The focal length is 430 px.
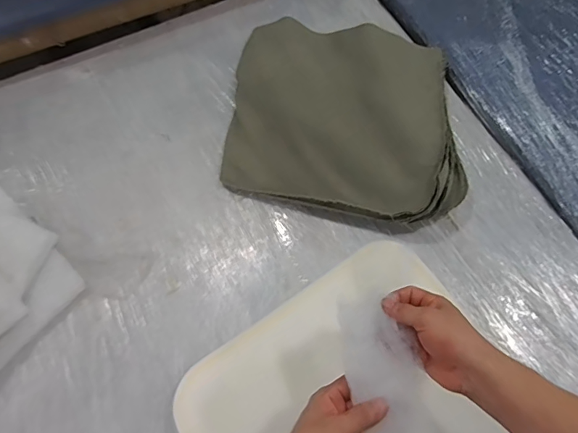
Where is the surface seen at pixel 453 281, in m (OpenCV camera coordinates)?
(0.285, 0.110, 0.736)

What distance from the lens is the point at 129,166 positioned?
0.95 meters

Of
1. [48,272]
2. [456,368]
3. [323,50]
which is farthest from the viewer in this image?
[323,50]

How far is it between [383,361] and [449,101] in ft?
2.05

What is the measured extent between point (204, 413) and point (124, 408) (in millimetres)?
159

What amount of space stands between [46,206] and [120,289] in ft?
0.84

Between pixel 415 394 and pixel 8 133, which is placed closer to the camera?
pixel 415 394

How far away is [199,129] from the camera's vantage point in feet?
3.15

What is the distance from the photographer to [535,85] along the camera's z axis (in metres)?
0.88

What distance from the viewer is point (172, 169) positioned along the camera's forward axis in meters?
0.93

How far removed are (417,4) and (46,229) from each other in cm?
96.2

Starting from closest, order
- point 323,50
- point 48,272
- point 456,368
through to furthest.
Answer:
point 456,368 → point 48,272 → point 323,50

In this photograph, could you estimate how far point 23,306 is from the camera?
2.543ft

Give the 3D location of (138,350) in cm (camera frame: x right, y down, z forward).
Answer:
(-25.6, 22.7, 77.6)

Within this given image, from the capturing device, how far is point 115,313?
0.80 metres

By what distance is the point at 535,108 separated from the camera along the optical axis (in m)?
0.85

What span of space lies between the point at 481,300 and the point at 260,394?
0.39 m

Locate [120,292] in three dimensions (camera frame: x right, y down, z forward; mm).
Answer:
(-304, 136, 814)

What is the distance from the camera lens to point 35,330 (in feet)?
2.59

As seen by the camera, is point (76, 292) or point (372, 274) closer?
point (372, 274)

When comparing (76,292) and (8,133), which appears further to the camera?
(8,133)

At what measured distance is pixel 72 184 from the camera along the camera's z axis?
93.0 centimetres

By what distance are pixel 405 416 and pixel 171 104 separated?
0.80 metres
